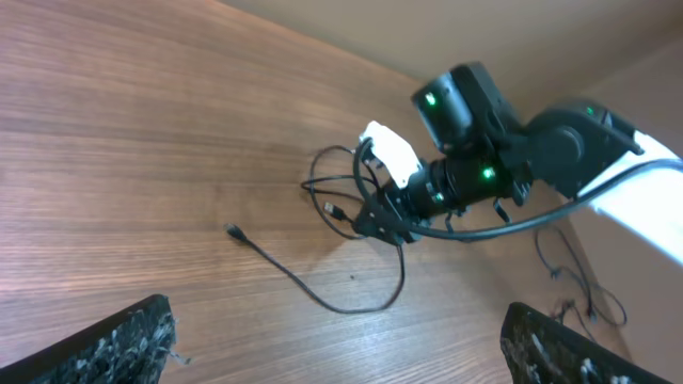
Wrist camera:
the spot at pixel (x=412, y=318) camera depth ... 45.6 centimetres
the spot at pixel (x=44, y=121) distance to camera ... 29.7 centimetres
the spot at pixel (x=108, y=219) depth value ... 29.6 centimetres
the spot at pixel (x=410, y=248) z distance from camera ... 50.8 centimetres
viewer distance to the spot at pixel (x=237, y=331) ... 32.2 centimetres
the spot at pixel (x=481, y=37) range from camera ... 67.0 centimetres
